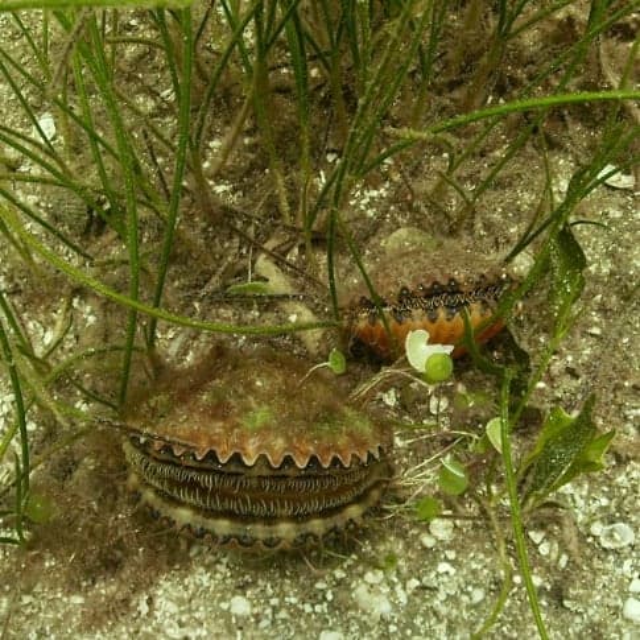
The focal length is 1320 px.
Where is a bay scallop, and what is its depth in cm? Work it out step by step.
Position in the image: (256, 450)
Edge pixels: (127, 434), (391, 469)
Apparent size = √((391 - 127)² + (469 - 434)²) = 266 px
Real size ≈ 6.0 cm
Distance = focal length × real size / apparent size = 1320 × 6.0 / 266 = 29.8 cm
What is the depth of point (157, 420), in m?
0.299
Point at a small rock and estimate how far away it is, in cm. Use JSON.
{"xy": [372, 601], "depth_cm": 30.9}
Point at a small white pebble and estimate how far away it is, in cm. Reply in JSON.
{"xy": [616, 536], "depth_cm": 31.5}
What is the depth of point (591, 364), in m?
0.334
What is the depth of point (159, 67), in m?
0.392
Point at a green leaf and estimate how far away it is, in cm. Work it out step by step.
Position in the image: (565, 451)
Edge pixels: (525, 498), (594, 396)
Apparent size = √((594 - 525)² + (498 - 396)²) = 123 px
Real size ≈ 2.7 cm
Distance = focal length × real size / apparent size = 1320 × 2.7 / 123 = 29.0 cm
